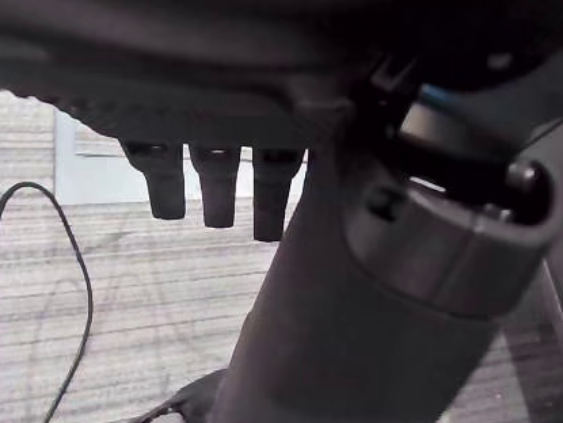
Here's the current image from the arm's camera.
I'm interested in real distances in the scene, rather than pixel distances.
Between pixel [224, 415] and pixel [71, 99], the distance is 0.083 meters.
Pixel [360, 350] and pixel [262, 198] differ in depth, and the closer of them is pixel [360, 350].
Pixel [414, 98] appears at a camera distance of 0.059 meters.
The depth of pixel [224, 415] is 0.104 meters.
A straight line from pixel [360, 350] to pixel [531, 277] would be 0.030 meters long.
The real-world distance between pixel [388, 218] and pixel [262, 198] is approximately 0.074 meters.
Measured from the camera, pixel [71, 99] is 0.065 meters away.
